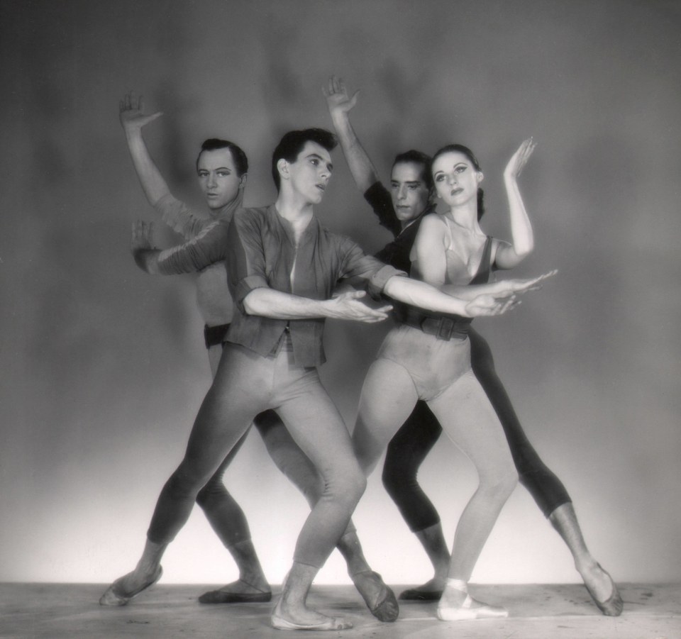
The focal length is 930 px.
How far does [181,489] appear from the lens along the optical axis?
335cm

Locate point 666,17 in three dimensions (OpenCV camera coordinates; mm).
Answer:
(1546, -1434, 4395)

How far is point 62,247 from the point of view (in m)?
4.39

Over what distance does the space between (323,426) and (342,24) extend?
2.15 metres

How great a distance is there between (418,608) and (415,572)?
64 centimetres

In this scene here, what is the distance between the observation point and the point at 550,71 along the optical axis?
438 centimetres

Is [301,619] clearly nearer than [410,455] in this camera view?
Yes

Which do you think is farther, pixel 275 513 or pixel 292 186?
pixel 275 513

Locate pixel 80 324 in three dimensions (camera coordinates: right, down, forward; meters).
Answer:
(-1.22, 0.02, 4.36)

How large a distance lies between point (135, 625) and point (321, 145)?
1882 mm

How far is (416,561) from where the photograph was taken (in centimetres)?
429

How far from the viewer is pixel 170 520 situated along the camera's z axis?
3391mm

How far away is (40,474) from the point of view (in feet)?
14.1

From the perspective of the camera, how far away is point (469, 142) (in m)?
4.39

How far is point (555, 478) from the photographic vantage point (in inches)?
142

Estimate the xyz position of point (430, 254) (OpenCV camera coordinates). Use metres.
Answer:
(0.34, -0.24, 3.49)

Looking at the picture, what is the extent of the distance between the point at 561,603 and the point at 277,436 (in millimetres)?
1337

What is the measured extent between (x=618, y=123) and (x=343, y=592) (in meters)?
2.49

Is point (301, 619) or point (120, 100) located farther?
point (120, 100)

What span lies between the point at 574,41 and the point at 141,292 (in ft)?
7.77

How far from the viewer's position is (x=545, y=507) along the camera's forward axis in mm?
3574
